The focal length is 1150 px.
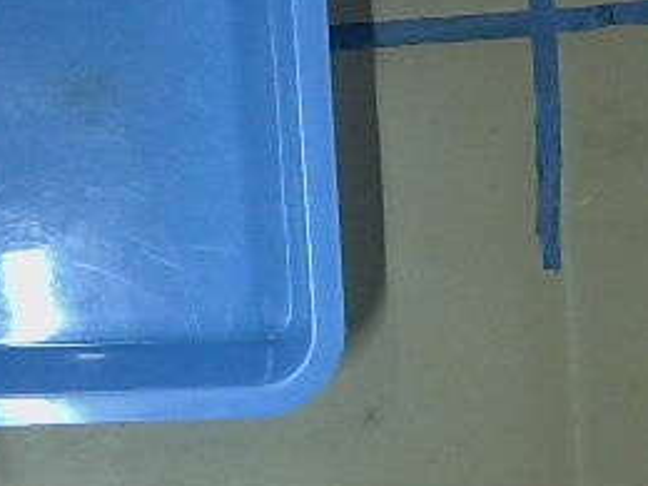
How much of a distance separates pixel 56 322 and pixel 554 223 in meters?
0.211

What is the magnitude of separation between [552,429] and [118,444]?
0.186 metres

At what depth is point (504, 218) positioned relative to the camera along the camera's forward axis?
0.468 metres

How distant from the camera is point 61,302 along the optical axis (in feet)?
1.644

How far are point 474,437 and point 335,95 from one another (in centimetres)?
15.7

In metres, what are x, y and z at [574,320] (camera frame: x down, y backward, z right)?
(0.033, -0.476, 0.104)

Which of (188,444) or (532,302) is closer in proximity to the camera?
(532,302)

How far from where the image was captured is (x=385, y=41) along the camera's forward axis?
17.95 inches

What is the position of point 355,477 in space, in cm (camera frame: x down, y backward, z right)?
(10.1, -50.6, 1.4)

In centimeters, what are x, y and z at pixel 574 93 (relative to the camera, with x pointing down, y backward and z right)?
(-6.0, -45.2, 10.0)

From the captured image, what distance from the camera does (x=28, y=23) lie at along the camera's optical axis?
0.473 metres

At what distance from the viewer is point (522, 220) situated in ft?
1.535

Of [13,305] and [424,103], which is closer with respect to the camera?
[424,103]

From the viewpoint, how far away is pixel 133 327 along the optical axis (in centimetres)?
50.0

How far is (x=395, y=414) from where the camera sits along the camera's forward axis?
496 millimetres

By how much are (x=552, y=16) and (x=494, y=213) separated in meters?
0.083

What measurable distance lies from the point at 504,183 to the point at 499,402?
0.313 ft

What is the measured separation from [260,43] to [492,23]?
92mm

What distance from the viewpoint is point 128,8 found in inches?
18.34

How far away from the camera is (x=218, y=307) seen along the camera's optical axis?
1.618 feet

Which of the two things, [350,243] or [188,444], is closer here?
[350,243]
